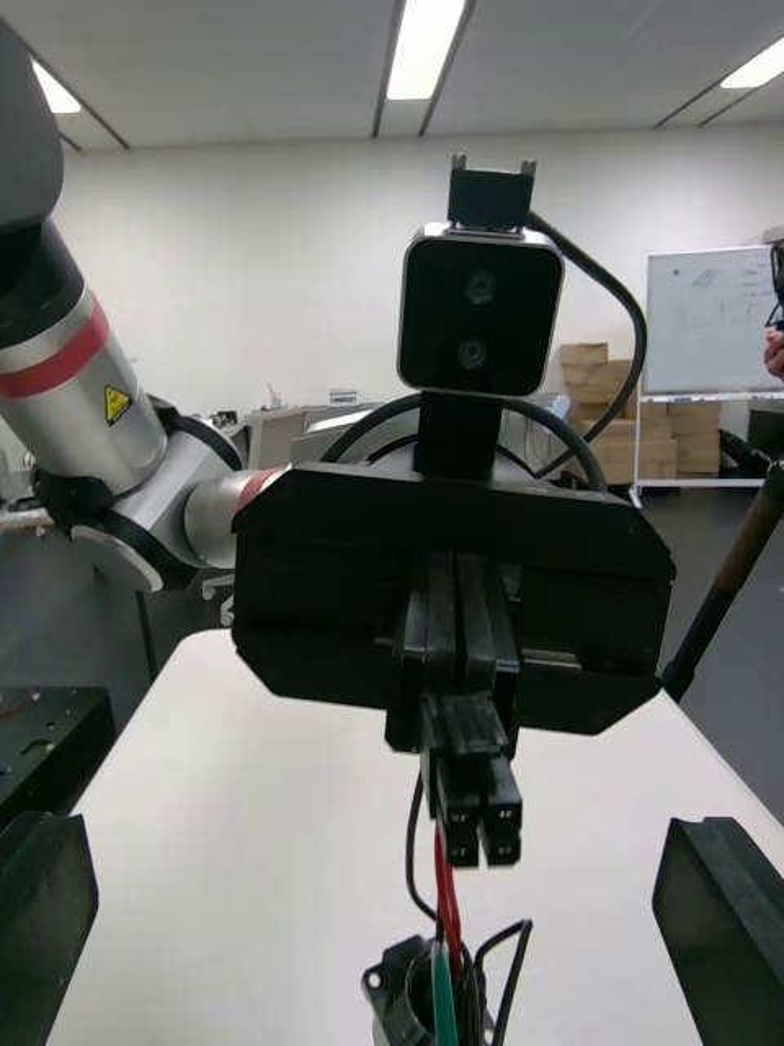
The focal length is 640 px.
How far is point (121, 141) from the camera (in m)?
4.696
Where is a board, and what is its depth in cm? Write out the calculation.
Position in the image: (703, 321)
Edges: (711, 253), (713, 392)
Size in pixels = sqrt((713 - 711)^2 + (392 - 253)^2) = 139 px
Actual size ≈ 91.9 cm
Depth = focal length * actual size / size in pixels = 640 * 91.9 / 139 = 423.1 cm
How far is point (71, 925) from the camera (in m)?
0.087
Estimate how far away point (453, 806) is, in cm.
8.0
